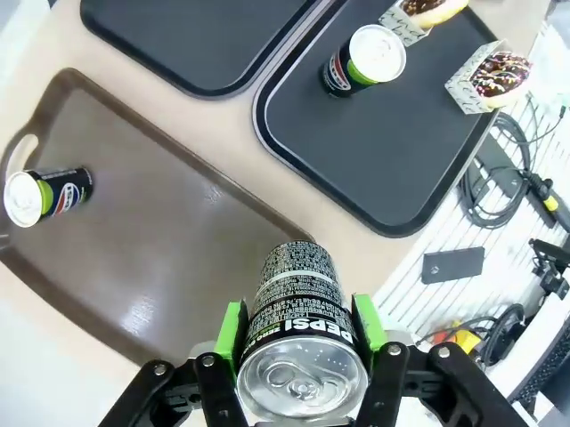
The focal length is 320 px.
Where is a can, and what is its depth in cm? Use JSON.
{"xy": [301, 368], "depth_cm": 10.1}
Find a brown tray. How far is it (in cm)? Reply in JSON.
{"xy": [145, 264], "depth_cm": 37.4}
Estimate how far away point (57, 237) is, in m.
0.351
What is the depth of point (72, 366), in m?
0.400
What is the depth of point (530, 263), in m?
0.641
